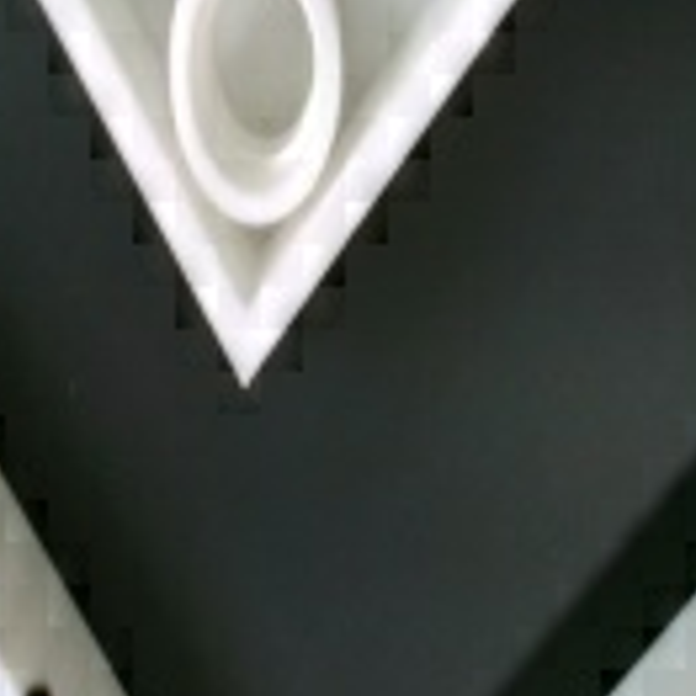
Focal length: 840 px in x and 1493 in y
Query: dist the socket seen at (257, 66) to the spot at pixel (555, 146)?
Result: about 2.6 inches
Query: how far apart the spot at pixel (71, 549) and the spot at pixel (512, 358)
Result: about 4.3 inches
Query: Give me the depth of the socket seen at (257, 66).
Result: about 7.1 inches
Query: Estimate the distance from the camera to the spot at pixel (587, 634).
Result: about 8.3 inches
